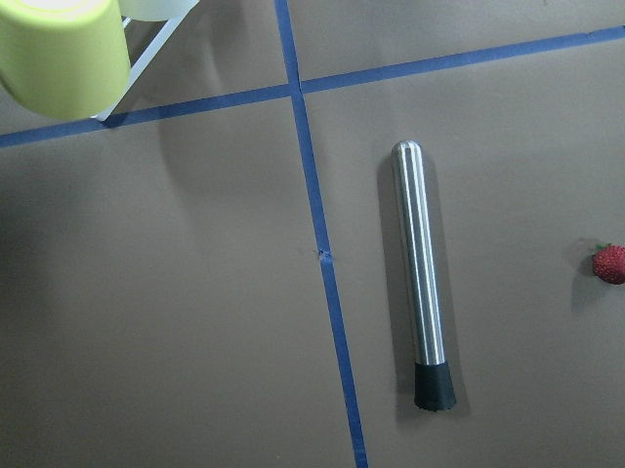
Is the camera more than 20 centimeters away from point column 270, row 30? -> Yes
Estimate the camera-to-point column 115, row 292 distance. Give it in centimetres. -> 36.6 centimeters, roughly.
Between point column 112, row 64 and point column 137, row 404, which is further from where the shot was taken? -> I think point column 137, row 404.
